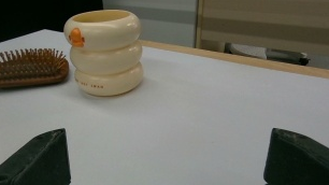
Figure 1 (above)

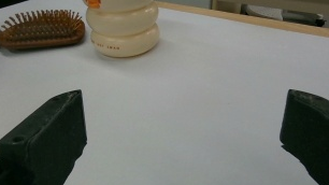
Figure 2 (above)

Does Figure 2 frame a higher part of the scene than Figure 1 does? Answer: No.
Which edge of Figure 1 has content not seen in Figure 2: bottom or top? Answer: Top.
